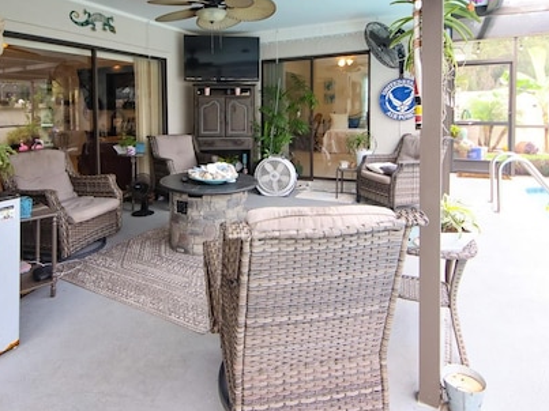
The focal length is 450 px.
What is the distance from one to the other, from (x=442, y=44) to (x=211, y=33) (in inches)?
231

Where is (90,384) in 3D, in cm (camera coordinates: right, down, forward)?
(-83, 80, 197)

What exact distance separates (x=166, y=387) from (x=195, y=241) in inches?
76.5

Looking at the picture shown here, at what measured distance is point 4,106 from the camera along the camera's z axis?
4.86 meters

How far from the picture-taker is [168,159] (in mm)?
5590

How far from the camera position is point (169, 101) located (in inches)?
271

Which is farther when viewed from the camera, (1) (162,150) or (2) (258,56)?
(2) (258,56)

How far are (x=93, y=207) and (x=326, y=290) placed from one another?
2.93 m

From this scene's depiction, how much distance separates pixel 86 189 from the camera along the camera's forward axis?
427 cm

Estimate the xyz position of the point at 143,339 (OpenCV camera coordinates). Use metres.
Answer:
(-0.71, 0.73, 2.41)

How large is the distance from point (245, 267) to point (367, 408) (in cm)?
78

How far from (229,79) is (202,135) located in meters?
0.94

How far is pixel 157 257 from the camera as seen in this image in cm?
377

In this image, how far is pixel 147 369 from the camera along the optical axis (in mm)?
2117

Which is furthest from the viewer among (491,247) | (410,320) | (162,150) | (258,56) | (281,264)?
(258,56)

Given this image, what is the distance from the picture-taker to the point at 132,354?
2250 mm

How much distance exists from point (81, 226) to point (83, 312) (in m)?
1.19

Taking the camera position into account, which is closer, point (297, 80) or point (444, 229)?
point (444, 229)

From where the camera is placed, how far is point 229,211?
13.1 ft

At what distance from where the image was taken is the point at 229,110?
22.8 feet

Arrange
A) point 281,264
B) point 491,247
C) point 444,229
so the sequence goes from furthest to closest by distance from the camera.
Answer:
point 491,247 > point 444,229 > point 281,264

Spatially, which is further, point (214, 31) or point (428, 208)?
point (214, 31)

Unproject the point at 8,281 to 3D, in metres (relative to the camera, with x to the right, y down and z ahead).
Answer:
(-1.31, 0.37, 2.15)
